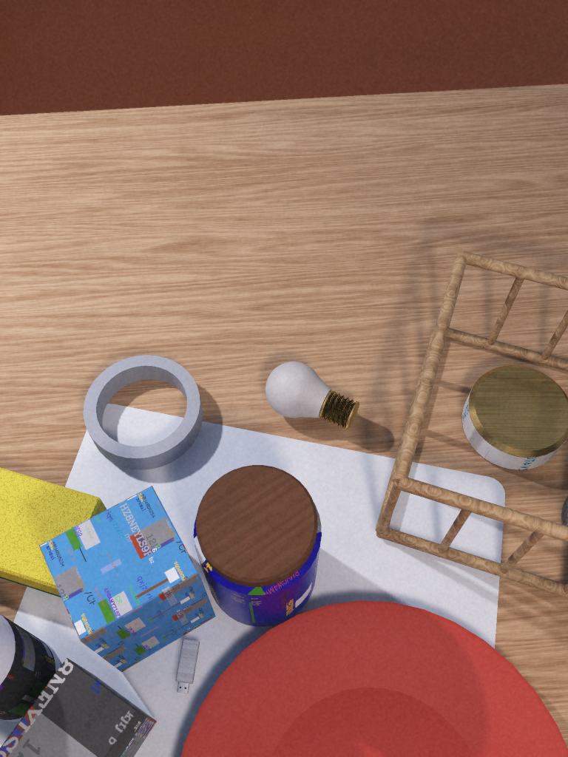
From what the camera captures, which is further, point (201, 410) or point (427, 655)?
point (201, 410)

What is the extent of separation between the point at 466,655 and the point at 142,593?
9.43 inches

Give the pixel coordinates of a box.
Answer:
[128, 580]

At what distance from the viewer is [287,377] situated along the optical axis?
605mm

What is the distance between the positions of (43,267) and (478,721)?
0.55 meters

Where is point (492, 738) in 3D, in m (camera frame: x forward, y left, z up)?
(0.507, -0.144, -0.248)

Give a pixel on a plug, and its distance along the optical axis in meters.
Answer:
[187,664], 0.533 meters

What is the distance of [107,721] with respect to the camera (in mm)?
449

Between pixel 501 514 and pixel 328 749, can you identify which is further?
pixel 328 749

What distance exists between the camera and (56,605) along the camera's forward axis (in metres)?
0.56

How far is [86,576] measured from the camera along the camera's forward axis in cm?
44.6

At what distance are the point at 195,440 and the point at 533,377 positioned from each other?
11.38 inches

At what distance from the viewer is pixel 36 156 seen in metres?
0.79

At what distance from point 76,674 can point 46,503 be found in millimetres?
142

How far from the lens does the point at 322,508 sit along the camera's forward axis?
1.964ft

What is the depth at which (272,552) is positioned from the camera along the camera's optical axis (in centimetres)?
45.4

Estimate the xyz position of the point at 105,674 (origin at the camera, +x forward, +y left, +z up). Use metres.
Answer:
(0.537, 0.130, -0.215)

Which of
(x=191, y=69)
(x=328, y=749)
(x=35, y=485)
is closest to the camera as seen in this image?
(x=328, y=749)

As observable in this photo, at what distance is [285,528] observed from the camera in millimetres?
461
